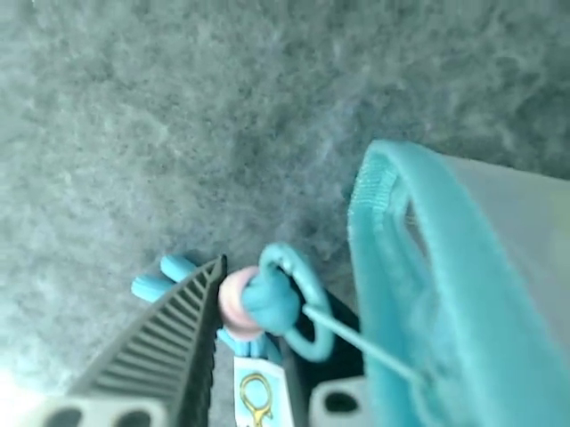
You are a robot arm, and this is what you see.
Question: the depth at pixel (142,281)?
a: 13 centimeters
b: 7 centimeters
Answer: a

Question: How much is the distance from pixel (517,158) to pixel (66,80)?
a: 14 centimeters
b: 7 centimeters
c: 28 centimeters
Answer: a

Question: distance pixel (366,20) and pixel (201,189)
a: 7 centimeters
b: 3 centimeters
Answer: a

